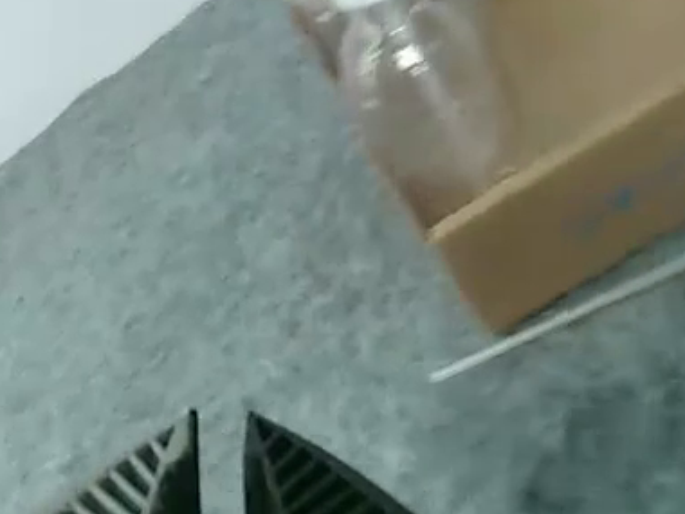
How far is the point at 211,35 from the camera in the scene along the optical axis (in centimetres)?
47.8

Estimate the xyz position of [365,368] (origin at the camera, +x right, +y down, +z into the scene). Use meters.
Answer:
(0.008, 0.040, 0.288)

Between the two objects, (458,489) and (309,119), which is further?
(309,119)

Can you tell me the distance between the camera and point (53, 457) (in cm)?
34.6

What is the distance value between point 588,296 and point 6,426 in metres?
0.27

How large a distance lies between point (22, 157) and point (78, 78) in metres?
0.07

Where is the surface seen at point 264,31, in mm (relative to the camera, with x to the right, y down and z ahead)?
(-44, -126, 459)

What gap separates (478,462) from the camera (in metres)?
0.24

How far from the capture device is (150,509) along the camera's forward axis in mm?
98

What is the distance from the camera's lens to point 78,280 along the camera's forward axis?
40.4 cm

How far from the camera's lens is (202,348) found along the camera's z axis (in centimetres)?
33.3

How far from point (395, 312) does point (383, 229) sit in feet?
0.14

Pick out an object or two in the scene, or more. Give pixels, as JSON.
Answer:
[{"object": "box", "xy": [640, 165]}]

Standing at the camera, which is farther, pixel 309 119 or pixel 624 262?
pixel 309 119

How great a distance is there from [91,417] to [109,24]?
28.2 cm

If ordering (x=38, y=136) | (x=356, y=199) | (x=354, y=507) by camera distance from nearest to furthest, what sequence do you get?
(x=354, y=507) → (x=356, y=199) → (x=38, y=136)

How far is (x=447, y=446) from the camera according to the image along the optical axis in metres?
0.25

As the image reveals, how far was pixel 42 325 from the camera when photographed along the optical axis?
0.40 m
